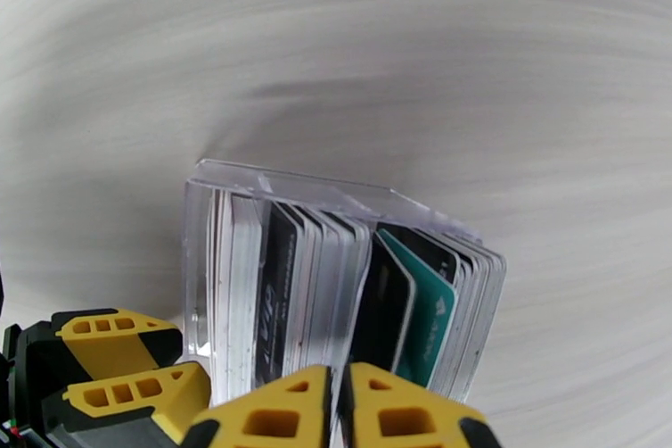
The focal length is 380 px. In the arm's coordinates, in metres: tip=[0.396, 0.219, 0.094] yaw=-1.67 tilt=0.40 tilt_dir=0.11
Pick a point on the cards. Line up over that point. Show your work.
Cards: at (427, 319)
Going straight down, the gripper lands at: (355, 357)
Offset right in the image ≈ 0.020 m
Offset up in the image ≈ 0.016 m
Image right, in the arm's axes = (cos(yaw), sin(yaw)) = (cos(-1.67), sin(-1.67)) = (-0.099, -0.995)
Image up, in the arm's axes = (-sin(yaw), cos(yaw)) = (0.995, -0.099)
Move = offset right × image right + offset up × image up = 0.020 × (-0.099, -0.995) + 0.016 × (0.995, -0.099) = (0.014, -0.021) m
Target = tip + move = (0.396, 0.219) + (0.014, -0.021) = (0.410, 0.198) m
Distance to move = √(0.014² + (-0.021)²) = 0.025 m
Lined up before the move (within 0.02 m)? 0.025 ≥ 0.02, so no
